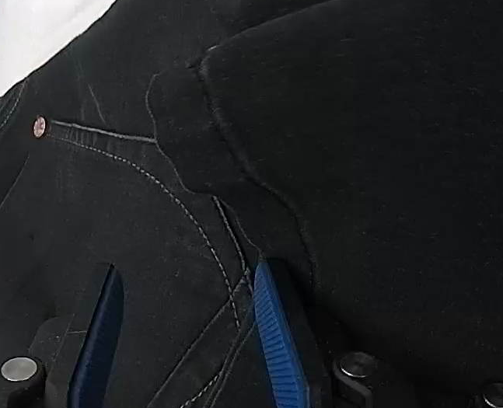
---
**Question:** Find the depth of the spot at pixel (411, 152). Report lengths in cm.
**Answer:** The camera sees the spot at pixel (411, 152) at a depth of 9.3 centimetres.

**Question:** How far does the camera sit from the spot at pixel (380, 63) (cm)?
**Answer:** The distance between the camera and the spot at pixel (380, 63) comes out to 9.4 centimetres.

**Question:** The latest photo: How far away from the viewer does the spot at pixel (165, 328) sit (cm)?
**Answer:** From the look of it, the spot at pixel (165, 328) is 15.9 centimetres from the camera.

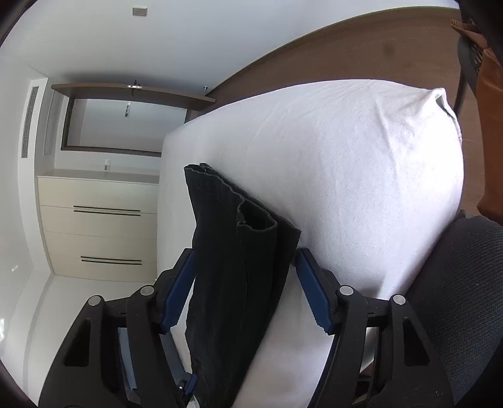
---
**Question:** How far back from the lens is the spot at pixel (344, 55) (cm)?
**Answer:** Along the camera's viewing axis, the spot at pixel (344, 55) is 76.0 centimetres out.

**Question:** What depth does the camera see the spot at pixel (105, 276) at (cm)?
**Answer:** Seen from the camera, the spot at pixel (105, 276) lies at a depth of 252.0 centimetres.

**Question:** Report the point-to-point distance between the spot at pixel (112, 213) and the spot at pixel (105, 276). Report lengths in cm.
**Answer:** The estimated distance from the spot at pixel (105, 276) to the spot at pixel (112, 213) is 118.9 centimetres.

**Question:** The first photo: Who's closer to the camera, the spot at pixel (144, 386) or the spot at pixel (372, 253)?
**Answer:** The spot at pixel (144, 386) and the spot at pixel (372, 253) differ in depth, and the closer of them is the spot at pixel (372, 253).

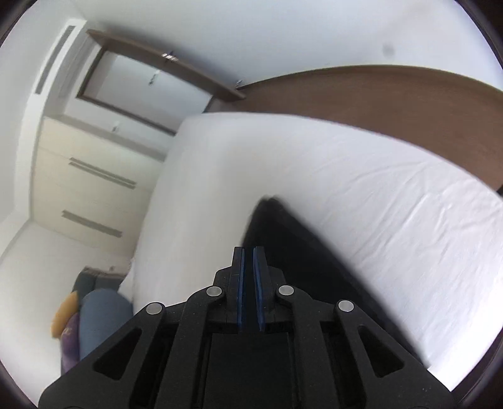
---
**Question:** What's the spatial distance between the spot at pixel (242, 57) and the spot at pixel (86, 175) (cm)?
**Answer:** The spot at pixel (86, 175) lies at a distance from the spot at pixel (242, 57) of about 249.9 centimetres.

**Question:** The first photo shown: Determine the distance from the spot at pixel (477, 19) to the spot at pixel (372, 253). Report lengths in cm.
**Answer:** The distance separating the spot at pixel (477, 19) and the spot at pixel (372, 253) is roughly 5.4 centimetres.

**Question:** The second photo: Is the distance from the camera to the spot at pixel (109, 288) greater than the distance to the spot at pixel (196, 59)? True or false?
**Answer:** true

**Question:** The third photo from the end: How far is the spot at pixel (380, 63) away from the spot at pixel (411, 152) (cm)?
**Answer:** The distance of the spot at pixel (380, 63) from the spot at pixel (411, 152) is about 1.9 centimetres.

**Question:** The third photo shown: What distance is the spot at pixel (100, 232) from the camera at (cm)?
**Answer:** The spot at pixel (100, 232) is at a depth of 243.5 centimetres.

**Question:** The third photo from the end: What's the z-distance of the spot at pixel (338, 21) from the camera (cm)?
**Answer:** From the lens, the spot at pixel (338, 21) is about 10.0 centimetres away.

